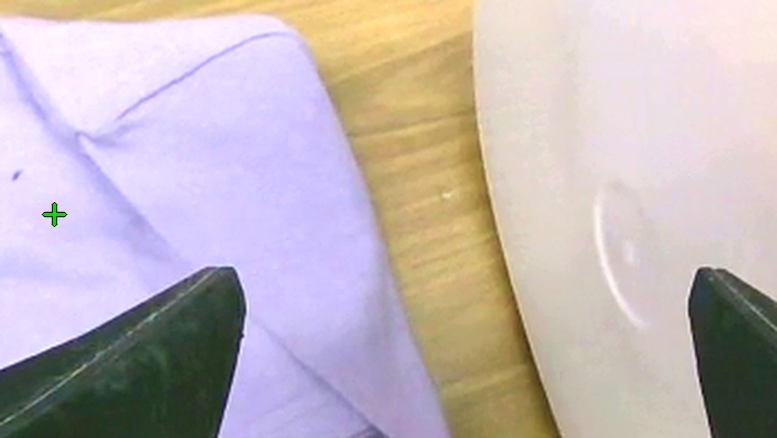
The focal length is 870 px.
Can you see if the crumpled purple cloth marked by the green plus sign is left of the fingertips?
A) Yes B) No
A) Yes
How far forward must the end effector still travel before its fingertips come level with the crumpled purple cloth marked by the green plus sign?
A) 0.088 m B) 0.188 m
A) 0.088 m
